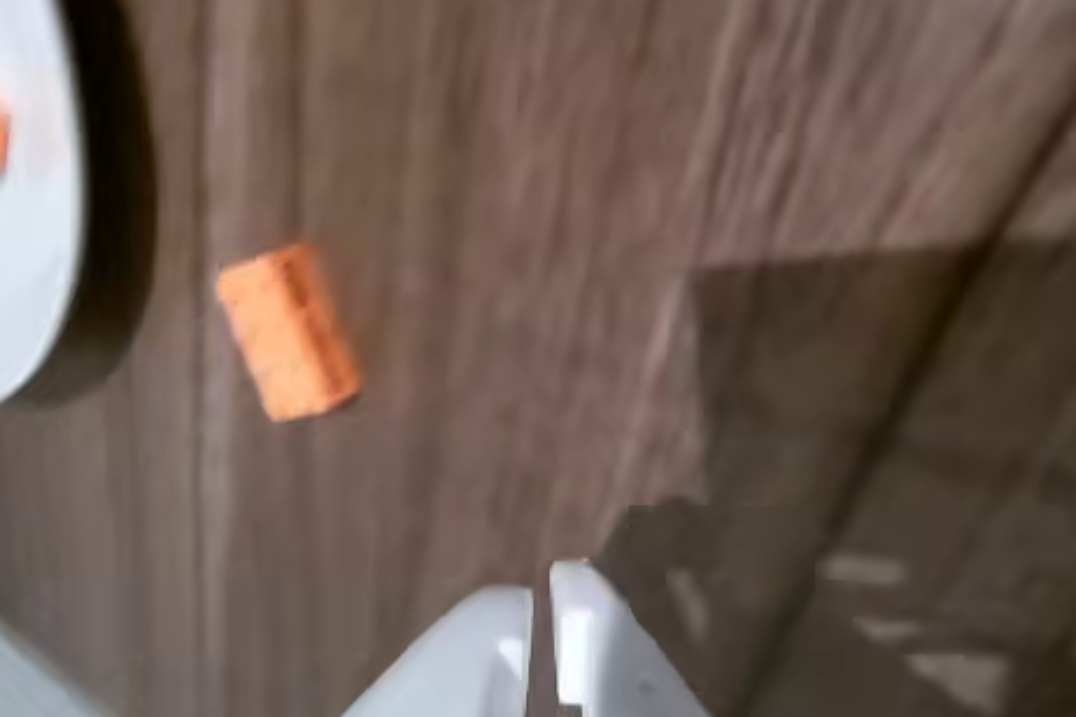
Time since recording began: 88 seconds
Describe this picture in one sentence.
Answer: A small orange block lies on a brown wood-grain surface near a white rounded dish-like object, with two pale gripper fingers at the bottom and a dark shadow on the right.
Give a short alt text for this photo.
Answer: Gripper near an orange block
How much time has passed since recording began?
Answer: 88 seconds have passed since recording began.
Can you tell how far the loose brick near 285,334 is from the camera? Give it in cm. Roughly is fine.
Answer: It's roughly 17 centimeters from the lens.
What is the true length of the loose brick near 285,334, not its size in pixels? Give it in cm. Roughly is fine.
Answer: Maybe 4 centimeters.
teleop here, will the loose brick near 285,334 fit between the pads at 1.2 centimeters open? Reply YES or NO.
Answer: NO
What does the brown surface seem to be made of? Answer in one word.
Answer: Wood
